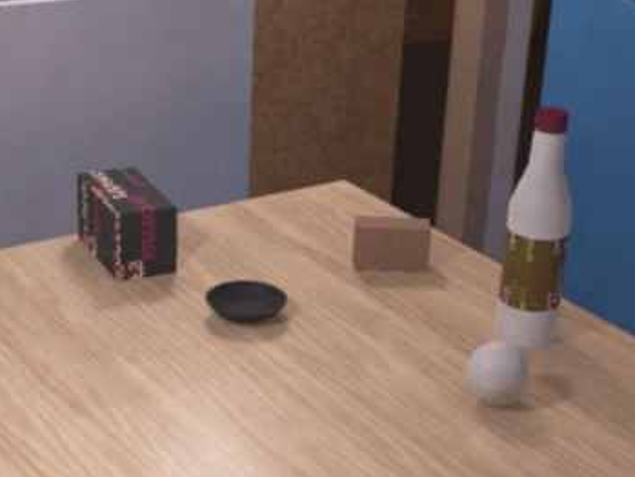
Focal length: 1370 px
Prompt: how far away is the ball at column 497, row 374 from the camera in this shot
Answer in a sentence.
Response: Seen from the camera, the ball at column 497, row 374 lies at a depth of 1.18 m.

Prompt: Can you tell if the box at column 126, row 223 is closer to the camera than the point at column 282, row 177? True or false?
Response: True.

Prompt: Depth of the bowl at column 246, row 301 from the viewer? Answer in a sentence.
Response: From the viewpoint of this photo, the bowl at column 246, row 301 is 1.38 m away.

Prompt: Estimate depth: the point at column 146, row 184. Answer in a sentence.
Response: Looking through the camera, the point at column 146, row 184 is about 1.47 m away.

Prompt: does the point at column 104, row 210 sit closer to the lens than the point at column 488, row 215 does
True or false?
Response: True.

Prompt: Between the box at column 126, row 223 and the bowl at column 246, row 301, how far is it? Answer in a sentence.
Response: Measured point to point, the bowl at column 246, row 301 and the box at column 126, row 223 are 0.15 m apart.

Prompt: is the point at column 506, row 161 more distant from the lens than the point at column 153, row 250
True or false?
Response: True.

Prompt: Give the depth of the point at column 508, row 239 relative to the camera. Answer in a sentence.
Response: The camera sees the point at column 508, row 239 at a depth of 1.30 m.

